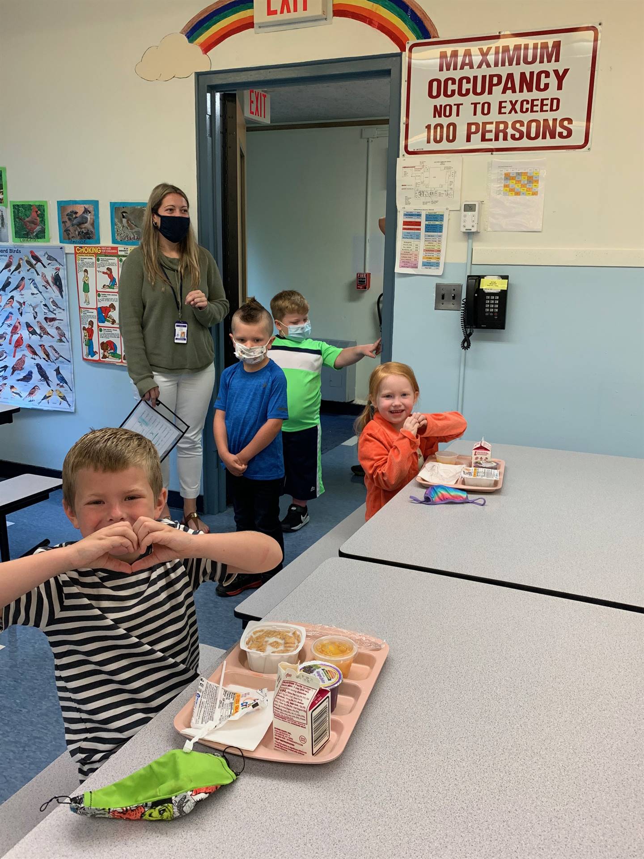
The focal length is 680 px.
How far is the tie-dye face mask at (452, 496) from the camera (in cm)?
185.2
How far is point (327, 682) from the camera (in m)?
0.96
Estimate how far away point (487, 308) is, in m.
2.92
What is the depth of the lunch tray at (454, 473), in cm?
194.7
